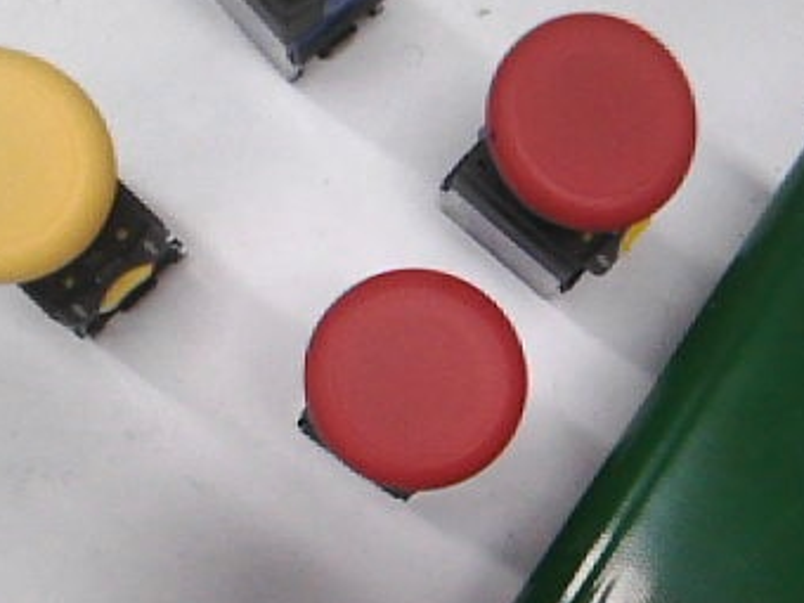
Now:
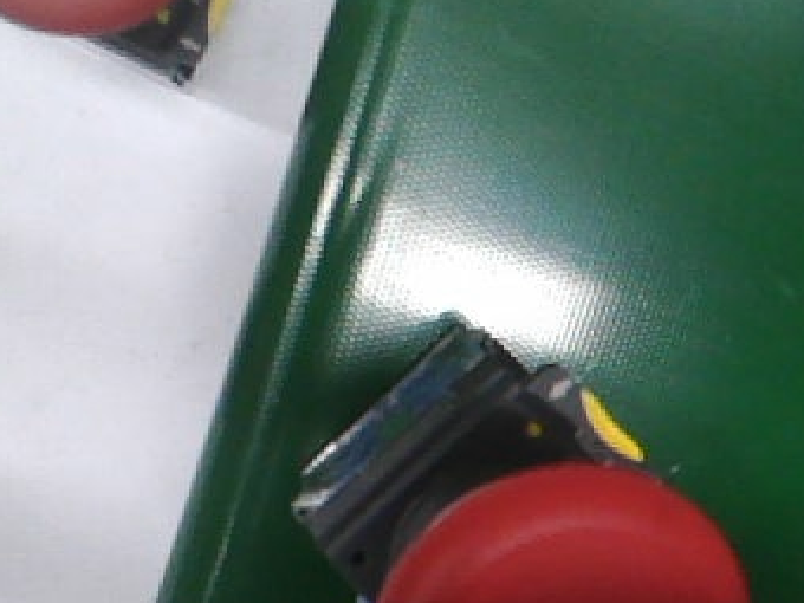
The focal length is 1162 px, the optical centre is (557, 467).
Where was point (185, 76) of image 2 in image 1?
[568, 286]
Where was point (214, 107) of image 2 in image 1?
[567, 316]
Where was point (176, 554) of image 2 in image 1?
out of view
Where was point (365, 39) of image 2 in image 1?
[761, 280]
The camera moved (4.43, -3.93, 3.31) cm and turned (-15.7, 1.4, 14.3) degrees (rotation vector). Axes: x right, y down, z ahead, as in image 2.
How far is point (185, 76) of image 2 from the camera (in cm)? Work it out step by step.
Same point in image 1: (568, 286)
Lens distortion: small
Without the rotation = (568, 286) rotated by (15.7, -1.4, -14.3) degrees = (448, -54)
Parallax in x = 448 - 185 = 263 px
Pixels from centre = 448 - 557 = -109 px
Depth = (focal length * move right - pixels from centre * move ahead) / parallax = (1162 * 4.43 - (-109) * 3.31) / 263 = (5147.66 - (-360.79)) / 263 = 5508.45 / 263 = 20.9 cm
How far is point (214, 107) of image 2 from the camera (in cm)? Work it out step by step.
Same point in image 1: (567, 316)
Lens distortion: small
Without the rotation = (567, 316) rotated by (15.7, -1.4, -14.3) degrees = (456, -19)
Parallax in x = 456 - 214 = 242 px
Pixels from centre = 456 - 557 = -101 px
Depth = (focal length * move right - pixels from centre * move ahead) / parallax = (1162 * 4.43 - (-101) * 3.31) / 242 = (5147.66 - (-334.31)) / 242 = 5481.97 / 242 = 22.7 cm
